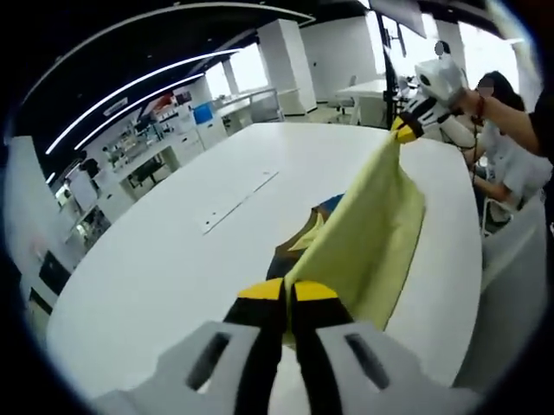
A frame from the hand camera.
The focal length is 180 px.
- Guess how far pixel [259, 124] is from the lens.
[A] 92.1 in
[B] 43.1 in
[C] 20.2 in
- [B] 43.1 in
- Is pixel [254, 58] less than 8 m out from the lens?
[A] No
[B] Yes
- [B] Yes
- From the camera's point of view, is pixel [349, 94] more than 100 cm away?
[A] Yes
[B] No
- [A] Yes
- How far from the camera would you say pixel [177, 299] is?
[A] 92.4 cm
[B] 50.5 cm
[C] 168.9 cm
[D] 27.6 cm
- [D] 27.6 cm
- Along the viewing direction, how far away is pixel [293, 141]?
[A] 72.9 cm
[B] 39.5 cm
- [A] 72.9 cm
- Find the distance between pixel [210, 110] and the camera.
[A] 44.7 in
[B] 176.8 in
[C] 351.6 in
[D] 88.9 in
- [D] 88.9 in
